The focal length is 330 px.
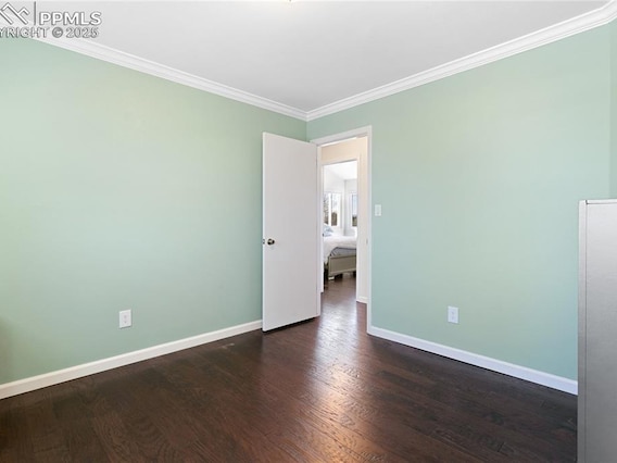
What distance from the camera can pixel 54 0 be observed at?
192cm

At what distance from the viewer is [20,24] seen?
2076mm

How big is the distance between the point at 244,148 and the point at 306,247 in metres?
1.24

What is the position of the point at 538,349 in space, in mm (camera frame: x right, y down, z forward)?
(1567, 803, 2230)

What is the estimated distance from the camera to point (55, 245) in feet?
7.36

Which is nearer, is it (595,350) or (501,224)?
(595,350)

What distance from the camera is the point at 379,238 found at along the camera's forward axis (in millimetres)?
3135

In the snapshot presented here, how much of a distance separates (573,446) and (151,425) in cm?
216

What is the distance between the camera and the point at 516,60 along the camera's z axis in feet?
7.55

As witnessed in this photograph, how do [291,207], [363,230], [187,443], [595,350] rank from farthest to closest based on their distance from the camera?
1. [363,230]
2. [291,207]
3. [187,443]
4. [595,350]

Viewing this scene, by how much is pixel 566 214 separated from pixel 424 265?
1066mm

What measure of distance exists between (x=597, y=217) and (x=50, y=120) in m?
3.05

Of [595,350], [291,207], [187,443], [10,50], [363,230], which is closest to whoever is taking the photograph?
[595,350]

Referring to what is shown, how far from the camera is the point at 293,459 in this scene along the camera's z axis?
5.07 feet

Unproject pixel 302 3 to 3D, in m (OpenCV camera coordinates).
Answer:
(-0.03, -1.30, 1.88)

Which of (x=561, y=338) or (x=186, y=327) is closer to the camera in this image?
(x=561, y=338)

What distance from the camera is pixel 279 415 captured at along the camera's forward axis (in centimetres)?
189

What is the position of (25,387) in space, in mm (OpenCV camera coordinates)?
(-1811, 999, 2143)

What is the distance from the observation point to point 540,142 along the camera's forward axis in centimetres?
220

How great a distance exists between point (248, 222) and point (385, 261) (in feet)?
4.62

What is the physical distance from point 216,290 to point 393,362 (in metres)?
1.68

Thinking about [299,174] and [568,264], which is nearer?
[568,264]

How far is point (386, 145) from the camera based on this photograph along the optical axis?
3.08 metres
